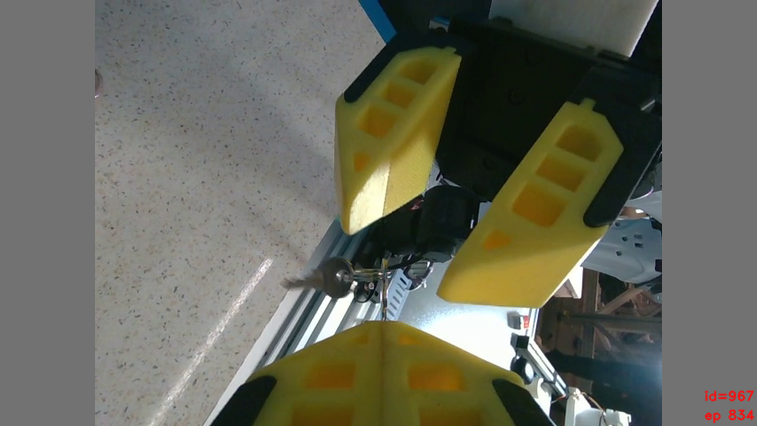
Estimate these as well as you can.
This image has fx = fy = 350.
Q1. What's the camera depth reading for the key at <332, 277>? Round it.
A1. 43 cm.

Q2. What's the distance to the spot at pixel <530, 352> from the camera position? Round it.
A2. 74 cm.

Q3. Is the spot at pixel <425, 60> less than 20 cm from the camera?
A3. Yes.

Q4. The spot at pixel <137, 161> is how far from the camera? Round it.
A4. 30 cm.

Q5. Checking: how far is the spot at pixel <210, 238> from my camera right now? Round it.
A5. 34 cm.

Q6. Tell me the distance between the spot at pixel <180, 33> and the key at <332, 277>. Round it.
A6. 31 cm.

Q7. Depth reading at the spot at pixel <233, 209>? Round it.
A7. 36 cm.

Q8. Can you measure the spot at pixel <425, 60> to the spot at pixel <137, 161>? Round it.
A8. 29 cm.

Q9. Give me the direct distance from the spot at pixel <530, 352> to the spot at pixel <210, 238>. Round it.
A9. 69 cm.

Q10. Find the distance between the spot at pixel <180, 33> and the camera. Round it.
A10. 34 cm.

